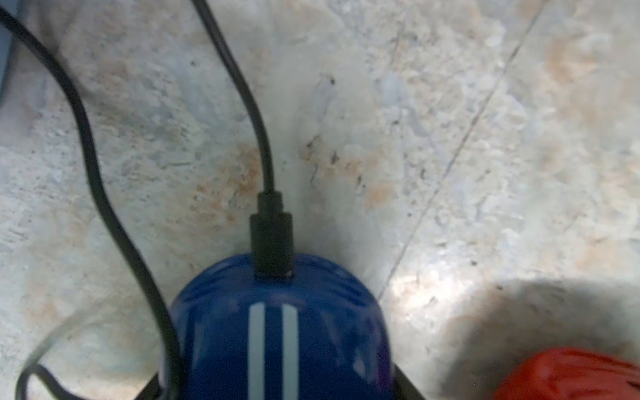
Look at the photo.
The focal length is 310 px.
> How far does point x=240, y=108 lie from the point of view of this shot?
3.0 inches
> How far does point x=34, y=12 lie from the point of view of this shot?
2.6 inches
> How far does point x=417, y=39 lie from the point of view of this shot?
3.0 inches
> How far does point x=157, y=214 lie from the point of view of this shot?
3.2 inches
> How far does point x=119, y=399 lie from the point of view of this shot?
3.9 inches
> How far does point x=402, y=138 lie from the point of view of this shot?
3.2 inches
